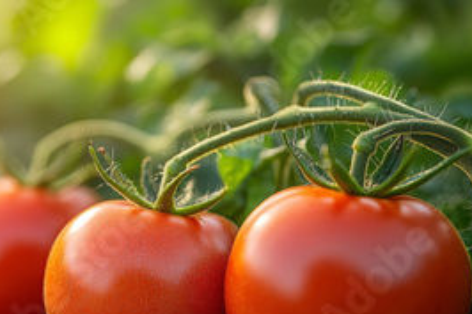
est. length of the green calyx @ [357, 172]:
5.0 cm
